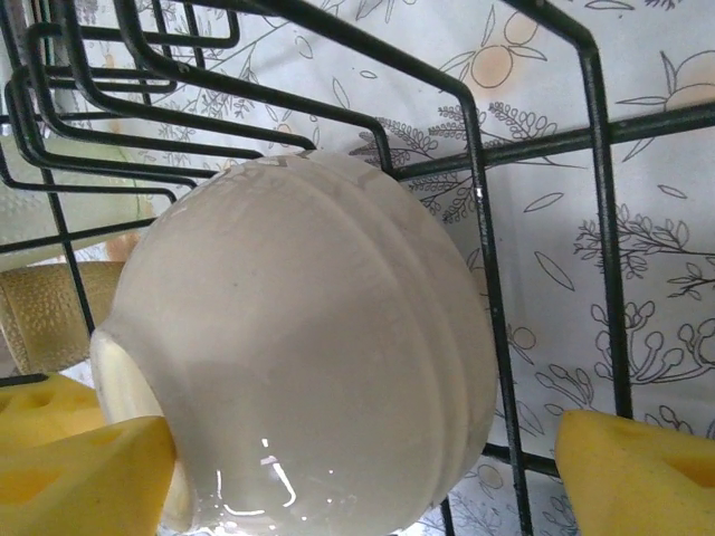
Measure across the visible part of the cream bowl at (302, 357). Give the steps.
Actual span ≈ 8.9 cm
Opposite edges: (92, 343), (492, 343)
Span in pixels = 492 − 92 = 400 px
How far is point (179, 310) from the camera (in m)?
0.085
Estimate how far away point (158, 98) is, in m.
0.237
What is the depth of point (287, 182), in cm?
9.1
